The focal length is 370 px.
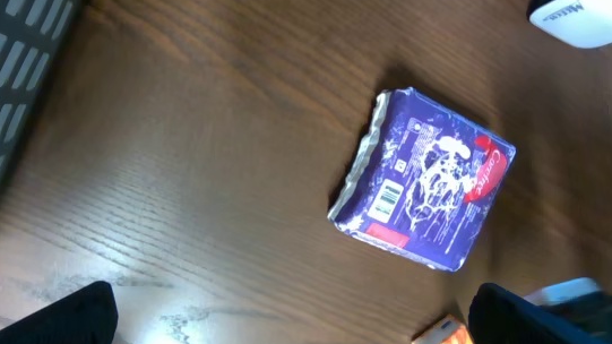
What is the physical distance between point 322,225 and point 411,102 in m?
0.136

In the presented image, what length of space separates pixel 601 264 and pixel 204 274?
1.529ft

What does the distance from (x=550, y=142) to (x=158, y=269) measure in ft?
1.382

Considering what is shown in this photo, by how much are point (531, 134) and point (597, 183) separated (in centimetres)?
11.7

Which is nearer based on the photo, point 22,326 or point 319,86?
point 22,326

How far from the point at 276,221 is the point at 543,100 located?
31.1cm

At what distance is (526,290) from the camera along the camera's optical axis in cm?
42.6

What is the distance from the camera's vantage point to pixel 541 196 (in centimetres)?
41.4

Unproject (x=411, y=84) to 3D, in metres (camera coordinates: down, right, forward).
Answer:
(-0.083, 0.099, 0.353)

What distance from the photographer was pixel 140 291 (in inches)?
12.16

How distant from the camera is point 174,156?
0.303m

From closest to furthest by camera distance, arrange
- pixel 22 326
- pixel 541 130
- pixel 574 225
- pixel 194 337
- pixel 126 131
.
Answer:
pixel 22 326
pixel 126 131
pixel 194 337
pixel 541 130
pixel 574 225

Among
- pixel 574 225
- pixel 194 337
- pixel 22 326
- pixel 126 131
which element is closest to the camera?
pixel 22 326

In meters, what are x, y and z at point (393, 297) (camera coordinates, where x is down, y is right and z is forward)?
(0.128, 0.089, 0.378)

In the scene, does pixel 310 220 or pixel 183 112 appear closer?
pixel 183 112

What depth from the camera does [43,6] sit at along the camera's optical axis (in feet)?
0.622

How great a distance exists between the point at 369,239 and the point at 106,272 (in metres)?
0.222

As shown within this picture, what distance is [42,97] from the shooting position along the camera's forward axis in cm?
27.1

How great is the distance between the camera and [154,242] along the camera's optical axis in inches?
12.08

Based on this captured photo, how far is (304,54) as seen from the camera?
12.66 inches

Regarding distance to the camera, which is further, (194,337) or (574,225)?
(574,225)

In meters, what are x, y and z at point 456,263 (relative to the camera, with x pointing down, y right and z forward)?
(0.080, 0.132, 0.328)

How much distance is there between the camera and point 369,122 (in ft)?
1.137
